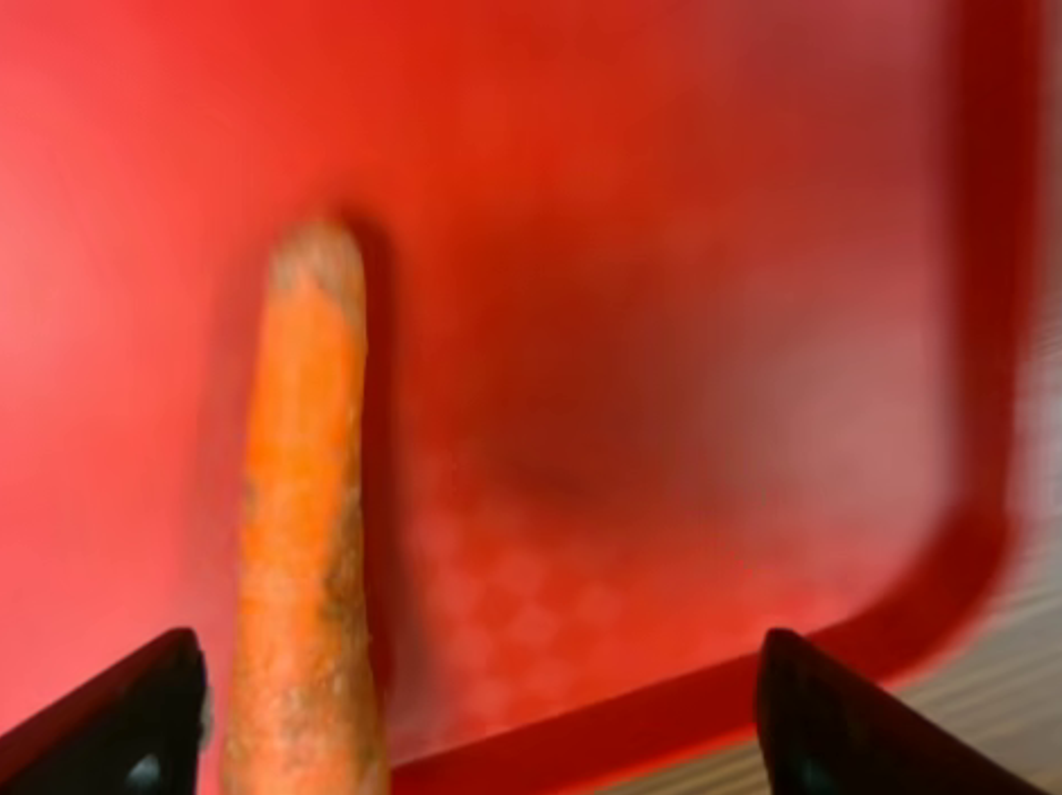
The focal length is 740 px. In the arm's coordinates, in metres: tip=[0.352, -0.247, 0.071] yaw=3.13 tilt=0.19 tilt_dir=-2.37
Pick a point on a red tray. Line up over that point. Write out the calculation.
Red tray: pixel (694, 195)
Spot straight below the gripper: (436, 449)
Error right in the picture ≈ 0.056 m
Error up in the picture ≈ 0.056 m
Picture right, in the arm's axes = (cos(yaw), sin(yaw)) = (cos(3.13), sin(3.13)) = (-1.000, 0.012)
Picture up, in the arm's axes = (-sin(yaw), cos(yaw)) = (-0.012, -1.000)
Move = error right × picture right + error up × picture up = 0.056 × (-1.000, 0.012) + 0.056 × (-0.012, -1.000) = (-0.057, -0.055) m
New position = tip + move = (0.352, -0.247) + (-0.057, -0.055) = (0.295, -0.302) m
Length of the move = √((-0.057)² + (-0.055)²) = 0.079 m
Lined up before moving (within 0.02 m)? 0.079 ≥ 0.02, so no
